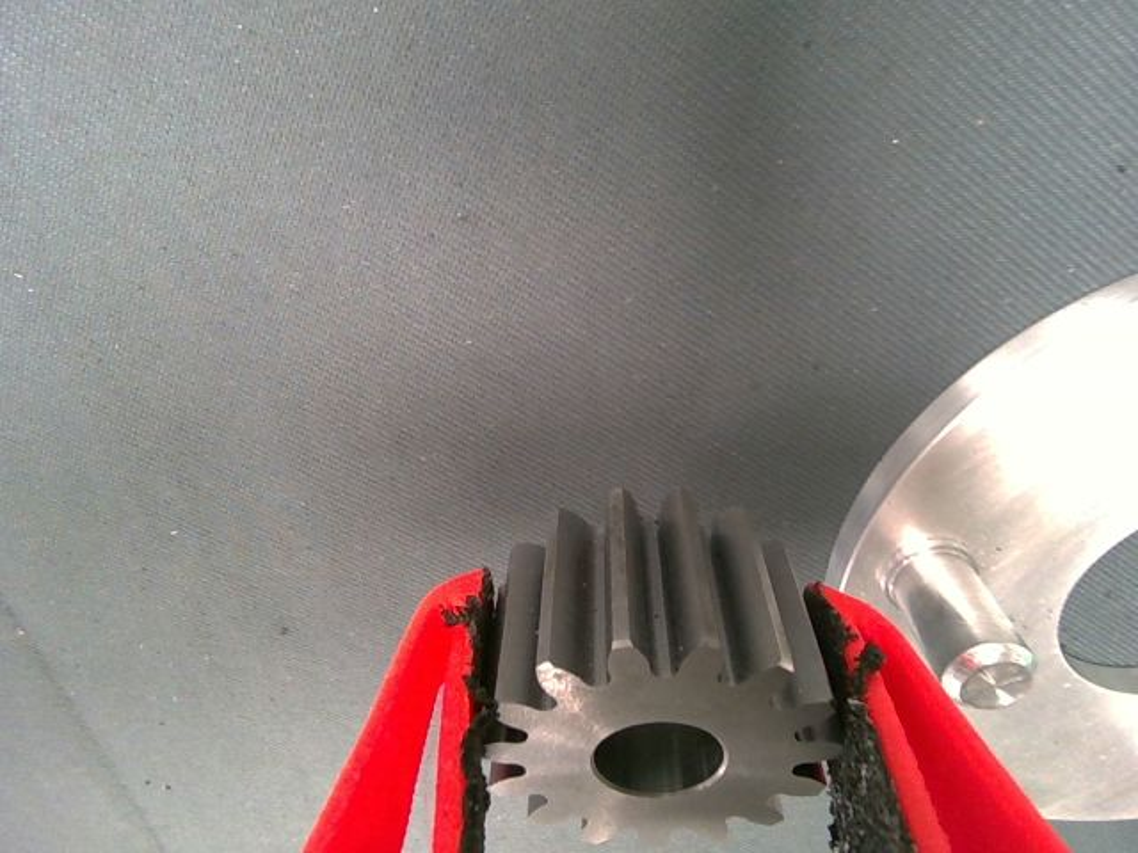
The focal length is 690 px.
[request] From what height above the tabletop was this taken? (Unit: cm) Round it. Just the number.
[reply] 10
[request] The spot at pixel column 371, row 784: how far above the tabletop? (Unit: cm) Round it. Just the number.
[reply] 6
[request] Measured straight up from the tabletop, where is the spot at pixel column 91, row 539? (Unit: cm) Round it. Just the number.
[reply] 0
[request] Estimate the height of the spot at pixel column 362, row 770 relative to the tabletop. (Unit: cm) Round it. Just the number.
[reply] 6
